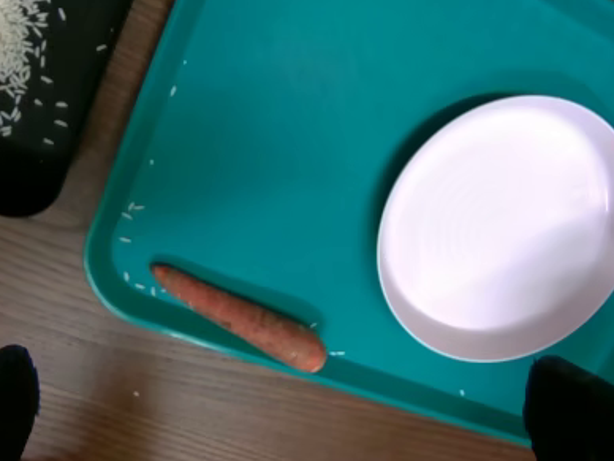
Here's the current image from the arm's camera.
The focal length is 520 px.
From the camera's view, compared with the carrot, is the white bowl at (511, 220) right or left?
Right.
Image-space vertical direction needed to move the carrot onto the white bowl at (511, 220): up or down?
Up.
